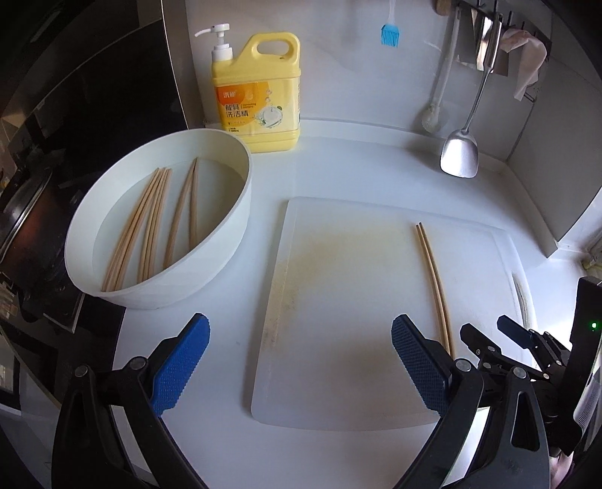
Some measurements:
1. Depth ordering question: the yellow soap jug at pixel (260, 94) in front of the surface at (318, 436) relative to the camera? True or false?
false
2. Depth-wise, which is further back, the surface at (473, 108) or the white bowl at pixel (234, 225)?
the surface at (473, 108)
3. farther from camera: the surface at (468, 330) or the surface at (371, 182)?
the surface at (371, 182)
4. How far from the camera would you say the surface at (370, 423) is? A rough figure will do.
0.16 m
